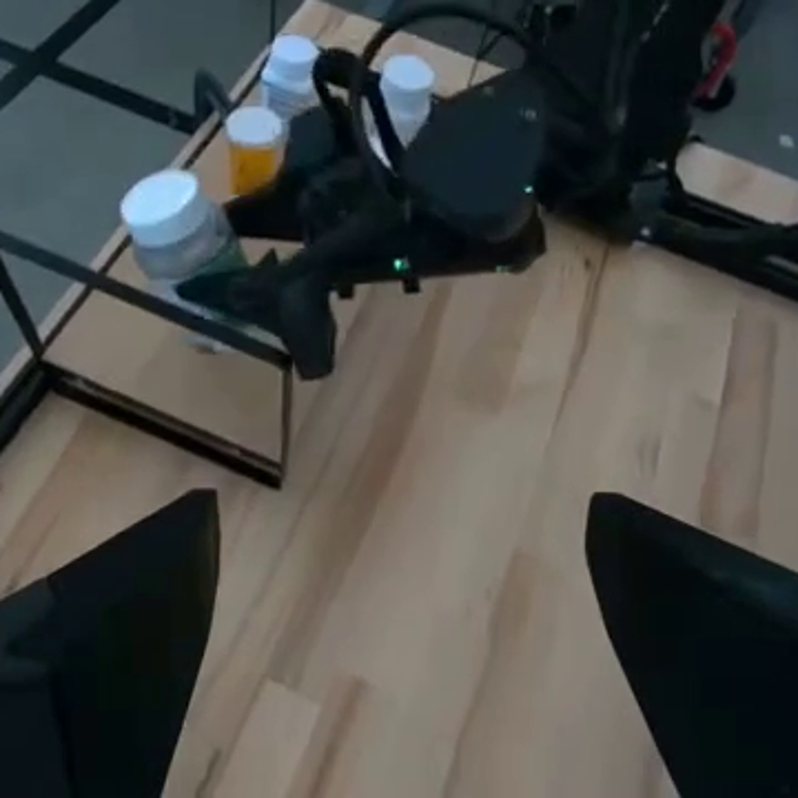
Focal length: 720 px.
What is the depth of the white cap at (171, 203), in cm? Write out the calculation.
Real size: about 4.6 cm
Edge pixels: (129, 228), (198, 188)
Size in pixels = sqrt((198 - 129)^2 + (228 - 188)^2) = 80 px
Distance = focal length * real size / size in pixels = 720 * 4.6 / 80 = 41.4 cm
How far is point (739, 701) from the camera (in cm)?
7.3
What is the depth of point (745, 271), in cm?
72.6
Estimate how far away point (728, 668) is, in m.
0.075
